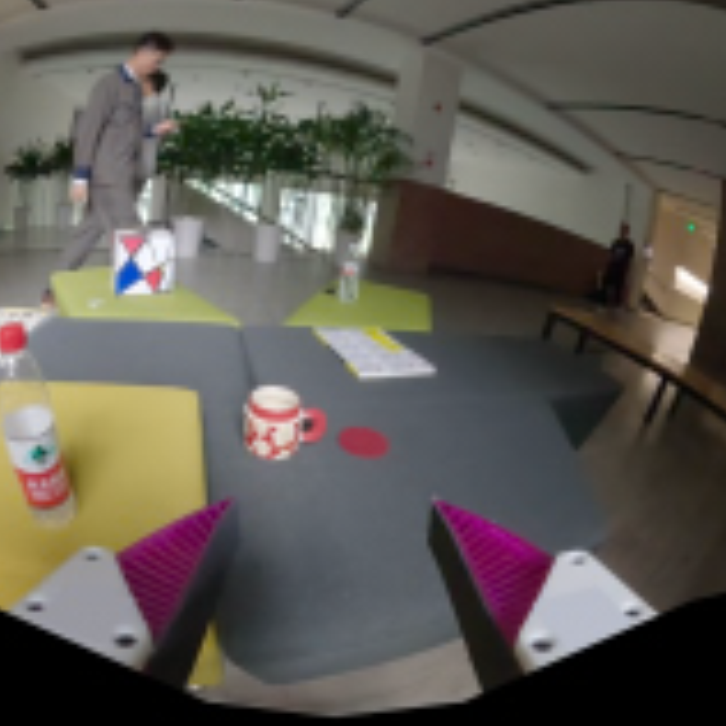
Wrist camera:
How far does the camera sit from the capped bottle at pixel <34, 448>? Reply in plain English.
The camera is 0.28 metres from the capped bottle at pixel <34, 448>.
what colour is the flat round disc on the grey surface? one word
Red
Next, the distance between the white mug at pixel <277, 420> and the capped bottle at pixel <34, 448>. Reply in plain English.
It comes to 0.36 metres.
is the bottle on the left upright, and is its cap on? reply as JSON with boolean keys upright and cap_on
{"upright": true, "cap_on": true}
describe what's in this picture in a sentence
A two-fingered gripper faces a grey padded surface with a patterned mug, a coaster-like disc and a flat printed item, in a large hall with bottles, plants and a person walking by.
Estimate the distance from the camera to the surface at <590, 80>. Reply in plain English.
It's about 3.22 metres away.
Straight-line distance, the surface at <636, 121> to the surface at <590, 80>? Reply in plain English.
I get 1.22 metres.
